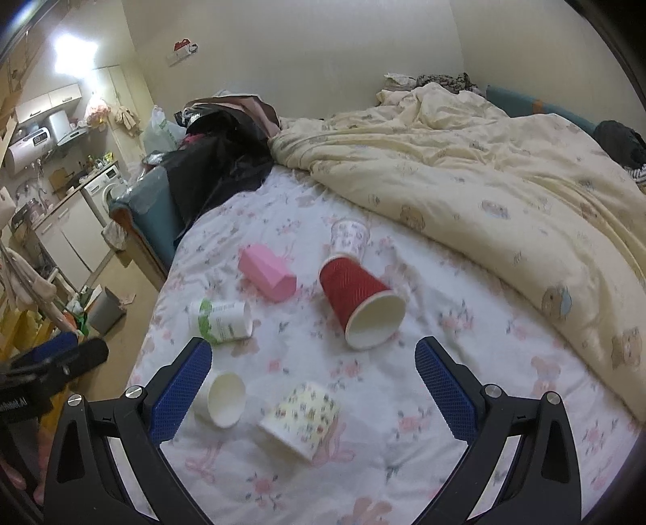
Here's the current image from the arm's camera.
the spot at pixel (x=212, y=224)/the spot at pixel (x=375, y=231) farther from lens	the spot at pixel (x=212, y=224)
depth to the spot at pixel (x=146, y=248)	487 mm
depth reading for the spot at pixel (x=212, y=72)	1072 mm
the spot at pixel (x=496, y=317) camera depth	264 mm
